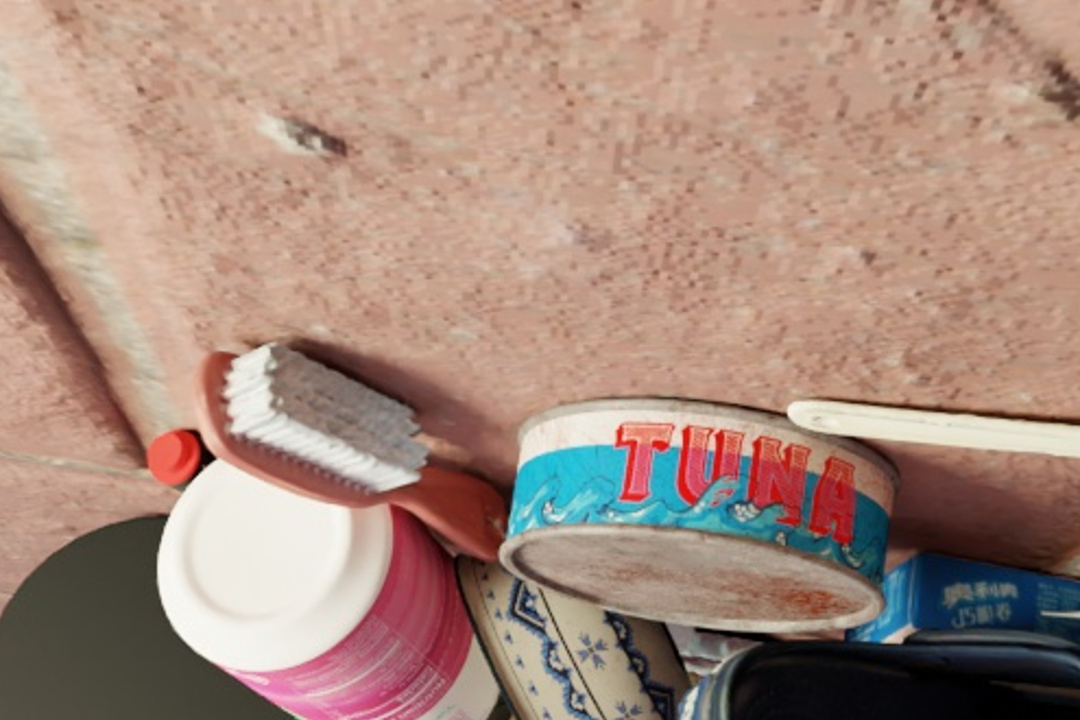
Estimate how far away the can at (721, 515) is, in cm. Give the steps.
Edges: (514, 483), (888, 546)
Physical size ≈ 12.7 cm
Apparent size = √((888 - 514)² + (546 - 483)²) = 379 px
Focal length ≈ 2000 px
Distance = focal length × physical size / apparent size = 2000 × 12.7 / 379 = 67.0 cm
